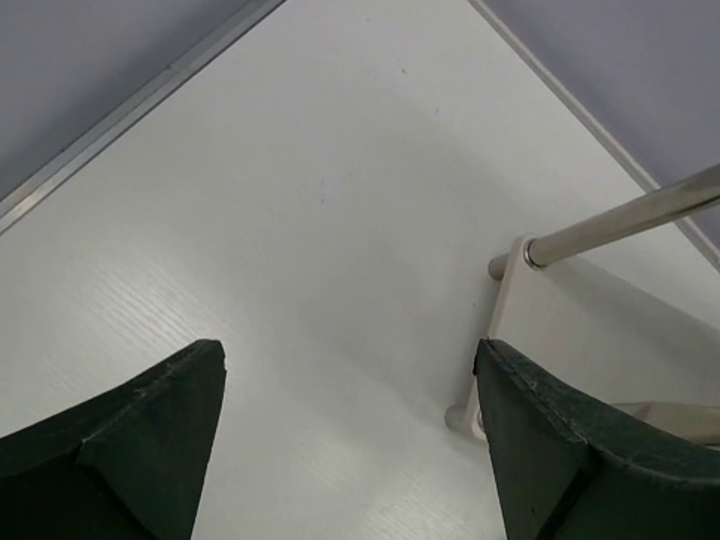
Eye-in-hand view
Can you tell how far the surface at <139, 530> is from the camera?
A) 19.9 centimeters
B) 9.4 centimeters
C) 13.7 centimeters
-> B
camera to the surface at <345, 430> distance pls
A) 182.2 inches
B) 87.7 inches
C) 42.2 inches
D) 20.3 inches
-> D
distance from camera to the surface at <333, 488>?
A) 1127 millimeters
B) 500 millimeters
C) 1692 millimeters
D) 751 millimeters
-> B
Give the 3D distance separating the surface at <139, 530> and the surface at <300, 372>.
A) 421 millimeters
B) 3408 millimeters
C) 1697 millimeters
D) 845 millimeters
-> A
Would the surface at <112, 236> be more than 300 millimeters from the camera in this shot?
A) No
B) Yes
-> B
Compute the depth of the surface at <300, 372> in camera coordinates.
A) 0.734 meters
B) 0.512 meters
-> B
